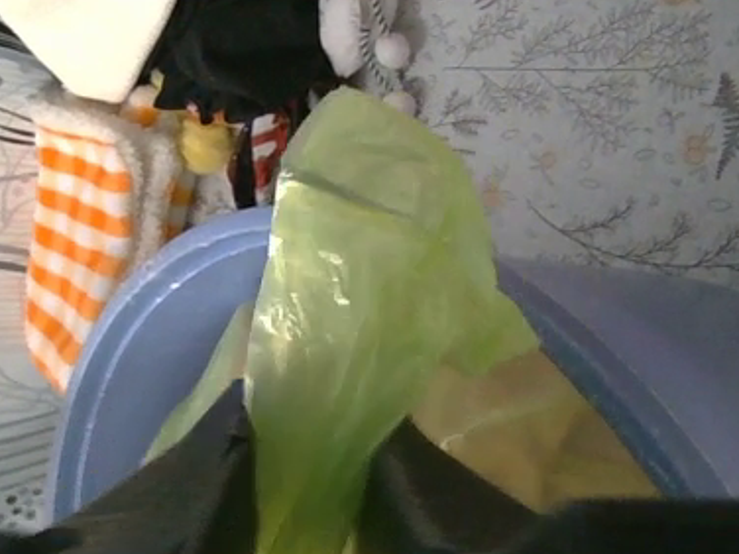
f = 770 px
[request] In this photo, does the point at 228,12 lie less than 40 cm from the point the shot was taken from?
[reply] no
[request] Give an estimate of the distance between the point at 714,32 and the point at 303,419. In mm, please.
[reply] 340
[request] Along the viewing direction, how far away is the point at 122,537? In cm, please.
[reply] 7.0
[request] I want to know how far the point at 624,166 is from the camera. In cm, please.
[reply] 41.1
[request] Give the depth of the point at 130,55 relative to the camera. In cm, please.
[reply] 57.9
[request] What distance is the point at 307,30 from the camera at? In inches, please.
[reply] 20.1
